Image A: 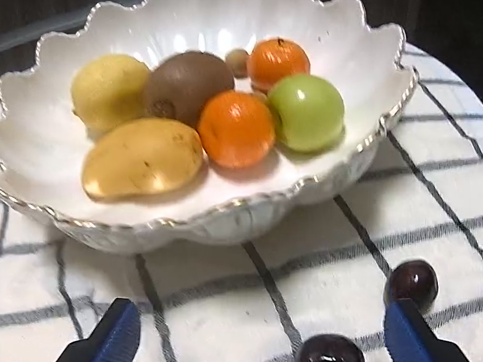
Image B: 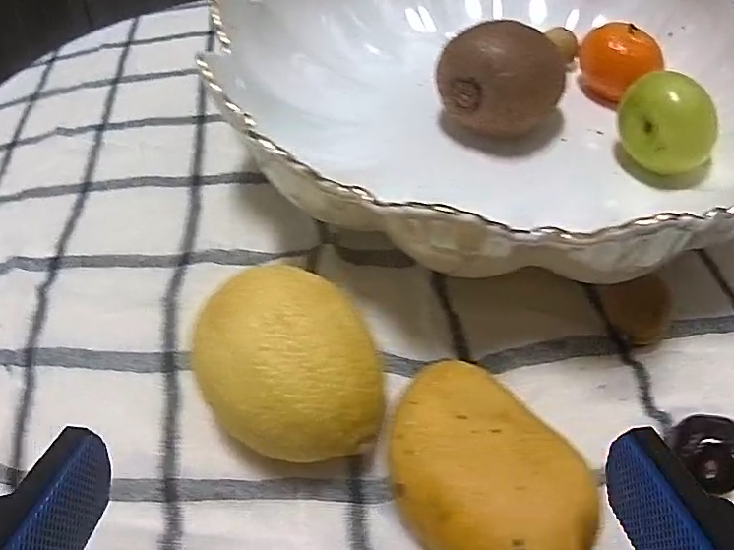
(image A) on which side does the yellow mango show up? left
